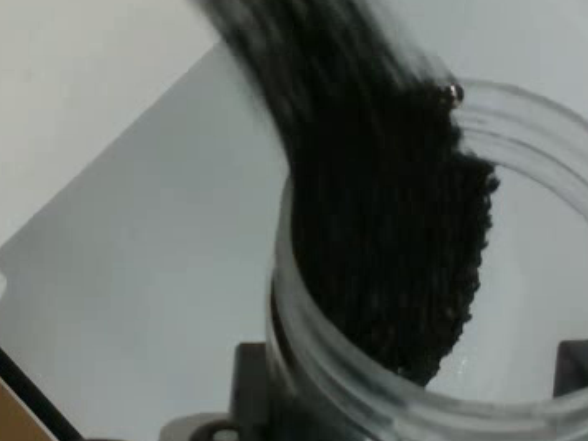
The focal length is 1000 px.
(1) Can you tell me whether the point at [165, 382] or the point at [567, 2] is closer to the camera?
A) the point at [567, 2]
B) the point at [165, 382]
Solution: A) the point at [567, 2]
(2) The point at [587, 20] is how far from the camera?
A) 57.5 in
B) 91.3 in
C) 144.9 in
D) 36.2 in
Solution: D) 36.2 in
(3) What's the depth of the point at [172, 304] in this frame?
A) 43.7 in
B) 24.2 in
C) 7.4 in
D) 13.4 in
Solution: A) 43.7 in
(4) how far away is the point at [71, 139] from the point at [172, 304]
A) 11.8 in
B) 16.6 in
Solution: B) 16.6 in
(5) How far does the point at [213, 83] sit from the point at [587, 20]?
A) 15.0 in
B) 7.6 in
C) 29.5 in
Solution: A) 15.0 in
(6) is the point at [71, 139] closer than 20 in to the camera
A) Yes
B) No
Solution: B) No
